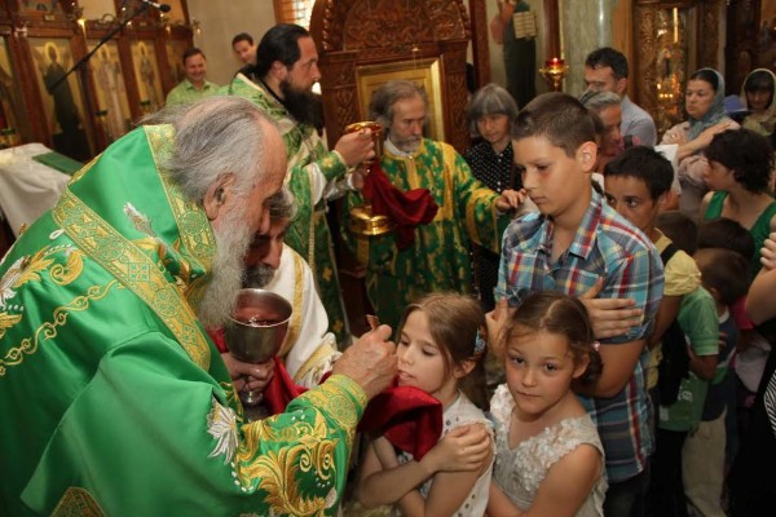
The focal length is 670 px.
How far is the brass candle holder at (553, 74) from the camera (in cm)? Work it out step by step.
Edges: (554, 56), (554, 91)
Physical size ≈ 21.1 cm
Size in the image = 91 - 56 = 35 px
Depth = focal length · physical size / size in the image = 670 · 21.1 / 35 = 403.9 cm
